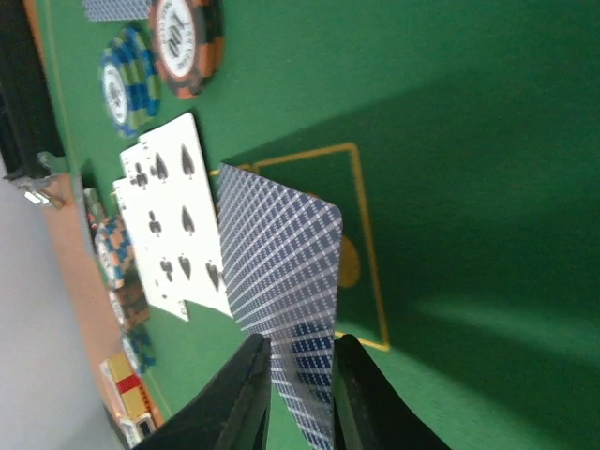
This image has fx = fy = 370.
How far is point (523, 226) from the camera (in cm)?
6.4
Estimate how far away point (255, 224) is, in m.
0.115
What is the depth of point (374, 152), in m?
0.083
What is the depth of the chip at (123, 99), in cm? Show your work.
Physical size ≈ 3.9 cm
Endpoints: (107, 48), (134, 135)
Apparent size = √((134 - 107)² + (135 - 48)²) = 91 px
Depth = focal length × physical size / apparent size = 370 × 3.9 / 91 = 15.9 cm
